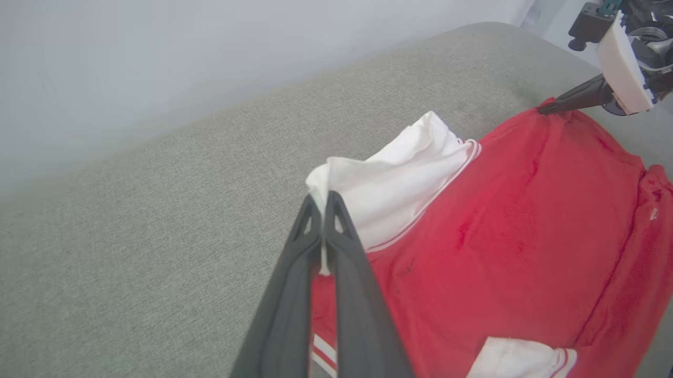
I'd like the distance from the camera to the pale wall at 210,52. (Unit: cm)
That's 43.9 cm.
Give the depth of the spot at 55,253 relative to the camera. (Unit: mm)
Approximately 225 mm.
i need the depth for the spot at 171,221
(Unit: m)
Estimated at 0.244 m.
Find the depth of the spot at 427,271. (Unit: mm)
That's 221 mm.
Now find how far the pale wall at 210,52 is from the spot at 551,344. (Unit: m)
Best guess: 0.580 m.
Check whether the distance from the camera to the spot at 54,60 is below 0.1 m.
No
